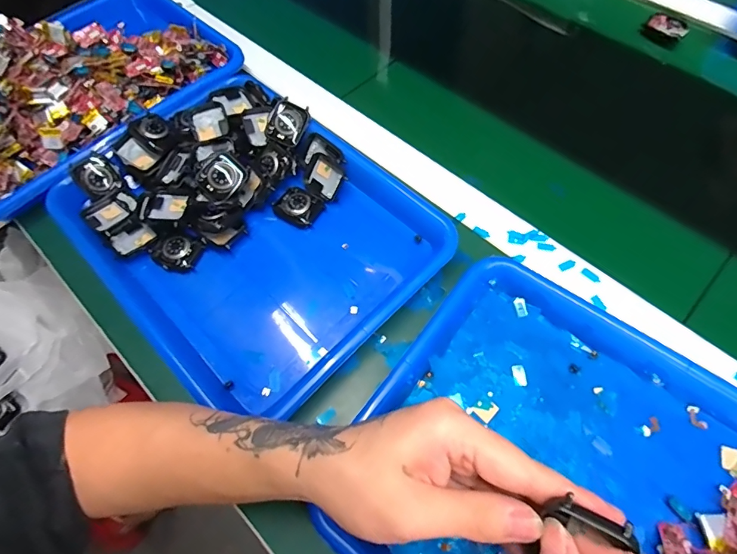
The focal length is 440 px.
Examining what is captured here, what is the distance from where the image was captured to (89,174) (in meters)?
0.423

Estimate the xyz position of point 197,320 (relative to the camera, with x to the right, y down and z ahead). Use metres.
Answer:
(-0.151, 0.039, 0.383)

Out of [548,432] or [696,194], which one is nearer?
[548,432]

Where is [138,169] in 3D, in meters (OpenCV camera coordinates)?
(-0.225, -0.105, 0.424)

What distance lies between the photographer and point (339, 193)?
16.50 inches

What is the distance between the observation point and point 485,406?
0.329 metres

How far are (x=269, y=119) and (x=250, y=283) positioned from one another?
170 mm

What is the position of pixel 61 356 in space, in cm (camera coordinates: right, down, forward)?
(-38.6, 9.9, 54.7)

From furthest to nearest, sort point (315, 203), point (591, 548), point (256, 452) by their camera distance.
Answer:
point (315, 203), point (256, 452), point (591, 548)

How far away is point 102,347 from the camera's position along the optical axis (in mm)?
557

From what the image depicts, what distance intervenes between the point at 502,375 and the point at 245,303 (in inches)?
8.85

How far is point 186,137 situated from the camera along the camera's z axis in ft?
1.427

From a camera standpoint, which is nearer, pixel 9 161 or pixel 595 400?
pixel 595 400

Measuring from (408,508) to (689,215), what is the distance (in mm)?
1027

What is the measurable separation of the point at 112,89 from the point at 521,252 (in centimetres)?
44.8

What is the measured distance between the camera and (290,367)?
35.4cm

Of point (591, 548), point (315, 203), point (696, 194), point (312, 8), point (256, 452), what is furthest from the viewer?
point (696, 194)

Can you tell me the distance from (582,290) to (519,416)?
0.128 metres

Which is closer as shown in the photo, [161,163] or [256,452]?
[256,452]

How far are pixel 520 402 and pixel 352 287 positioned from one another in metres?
0.166

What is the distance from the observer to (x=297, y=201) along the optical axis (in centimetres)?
41.6

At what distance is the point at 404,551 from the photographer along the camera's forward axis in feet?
0.960

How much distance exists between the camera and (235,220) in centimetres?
40.4
